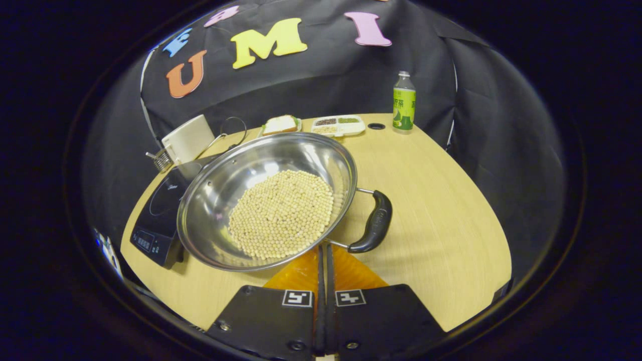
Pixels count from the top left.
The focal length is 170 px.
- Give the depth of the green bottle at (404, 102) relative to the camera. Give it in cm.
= 32.8
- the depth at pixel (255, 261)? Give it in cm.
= 15.6
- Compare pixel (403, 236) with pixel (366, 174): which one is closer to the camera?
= pixel (403, 236)
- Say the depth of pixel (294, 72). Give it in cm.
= 54.6
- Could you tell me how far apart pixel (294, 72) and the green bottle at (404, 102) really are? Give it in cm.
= 51.7
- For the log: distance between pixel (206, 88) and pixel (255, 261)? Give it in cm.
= 91.7
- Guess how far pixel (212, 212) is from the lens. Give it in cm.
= 22.0
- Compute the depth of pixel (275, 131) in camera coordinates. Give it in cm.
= 45.9
